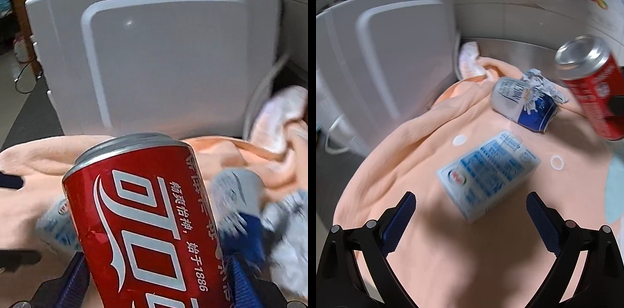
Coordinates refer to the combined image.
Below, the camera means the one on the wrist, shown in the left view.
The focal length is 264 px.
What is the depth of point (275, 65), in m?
0.294
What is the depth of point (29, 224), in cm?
30.5
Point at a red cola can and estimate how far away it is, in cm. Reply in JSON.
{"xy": [153, 263], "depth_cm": 8.8}
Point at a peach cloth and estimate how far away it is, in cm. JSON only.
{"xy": [17, 216], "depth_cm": 31.5}
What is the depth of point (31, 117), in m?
0.519
